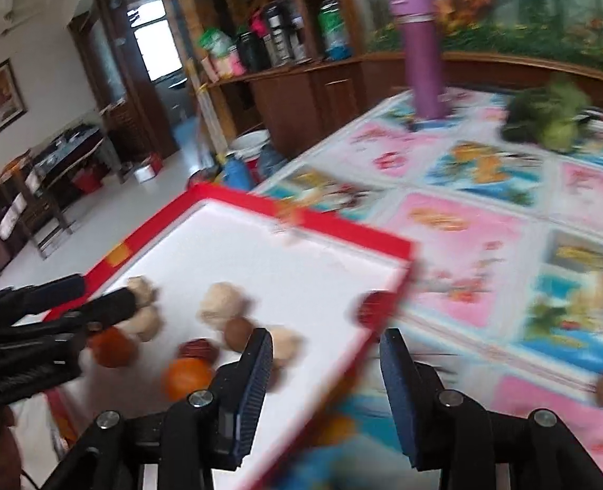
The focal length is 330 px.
In camera coordinates, the spot at pixel (415, 22) has a depth of 370 millimetres.
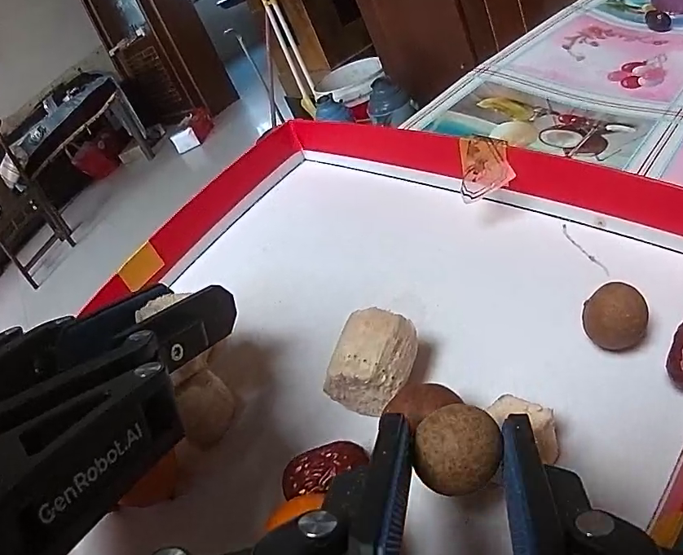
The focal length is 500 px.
In camera coordinates, the spot at pixel (77, 354) has a depth of 159 millimetres.
